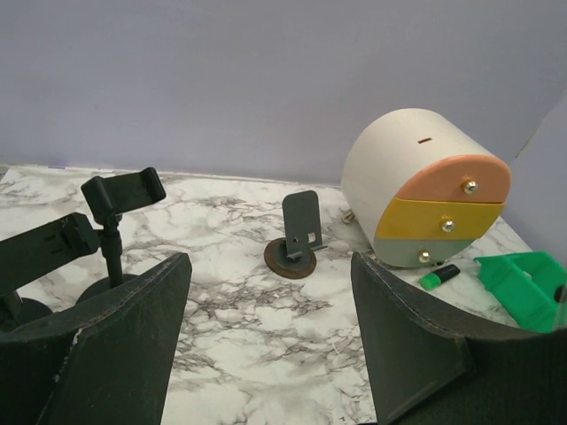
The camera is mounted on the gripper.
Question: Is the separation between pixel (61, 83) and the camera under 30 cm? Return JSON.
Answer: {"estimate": false}

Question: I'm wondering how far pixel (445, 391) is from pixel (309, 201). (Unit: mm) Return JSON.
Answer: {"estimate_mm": 493}

